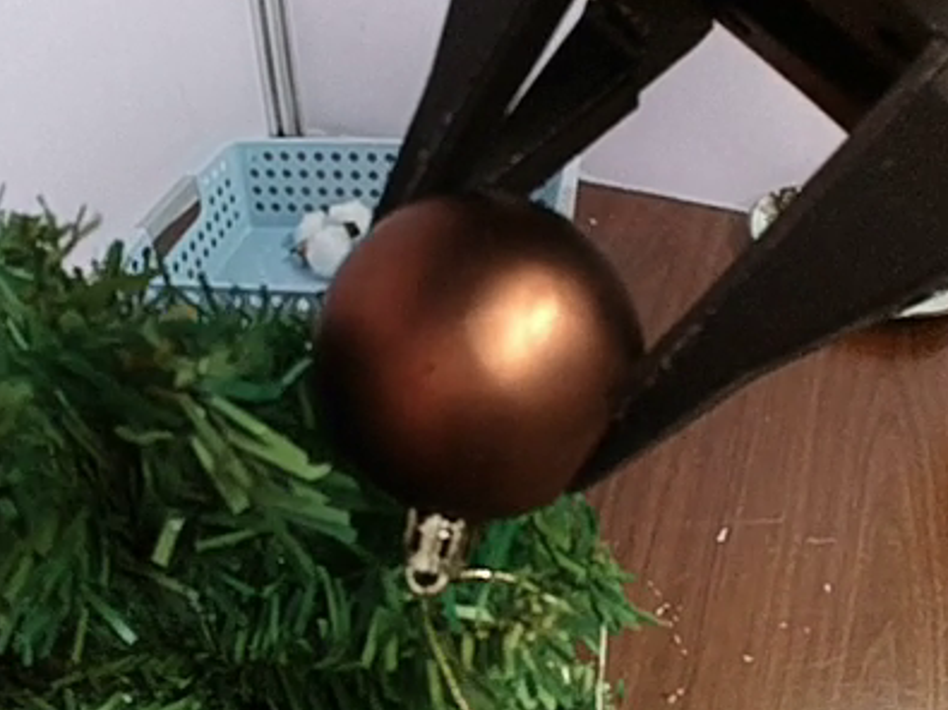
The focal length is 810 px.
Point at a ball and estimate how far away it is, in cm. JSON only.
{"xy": [481, 334], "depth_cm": 9.7}
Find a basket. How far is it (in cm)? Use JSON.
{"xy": [224, 226], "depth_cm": 62.7}
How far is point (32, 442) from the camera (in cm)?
10.4
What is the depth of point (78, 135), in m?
0.60
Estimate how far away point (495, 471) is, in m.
0.10
